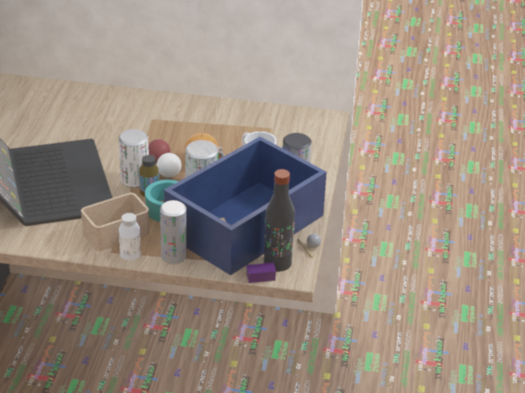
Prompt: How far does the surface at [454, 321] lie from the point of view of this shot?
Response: 11.5 ft.

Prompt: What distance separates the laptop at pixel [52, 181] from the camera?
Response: 9.2 ft.

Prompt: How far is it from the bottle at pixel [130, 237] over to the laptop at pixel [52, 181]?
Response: 1.1 ft.

